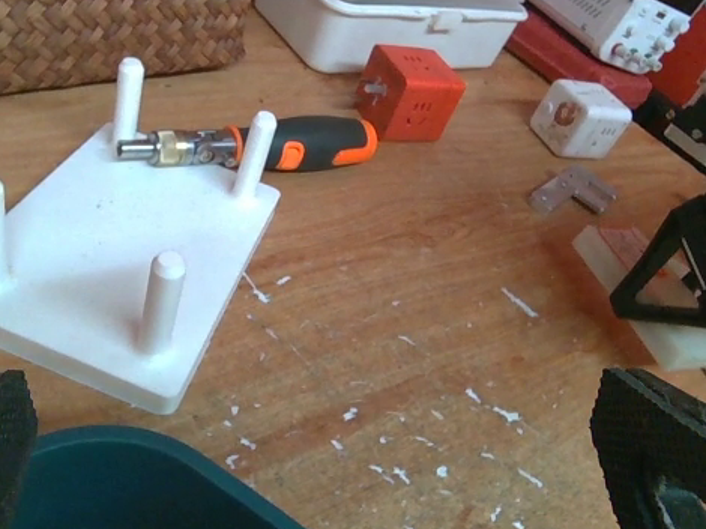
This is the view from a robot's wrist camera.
(1) What's the approach distance from the fingertips to the screwdriver? A rough figure will do. Tell me briefly.
Solution: Close to 12 inches.
(2) Gripper aimed at the screwdriver, within 2 inches?
Solution: Nope
